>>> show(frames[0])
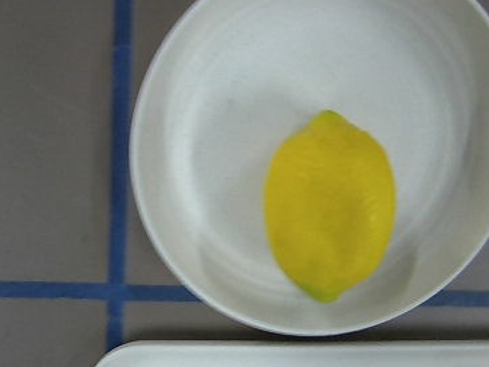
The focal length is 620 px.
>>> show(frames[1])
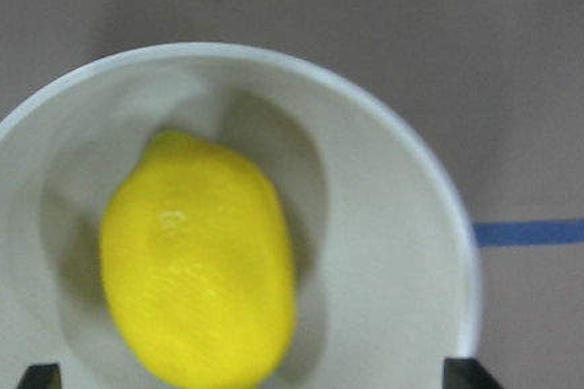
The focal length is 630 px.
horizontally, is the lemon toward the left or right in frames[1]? Left.
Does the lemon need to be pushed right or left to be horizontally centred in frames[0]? Left.
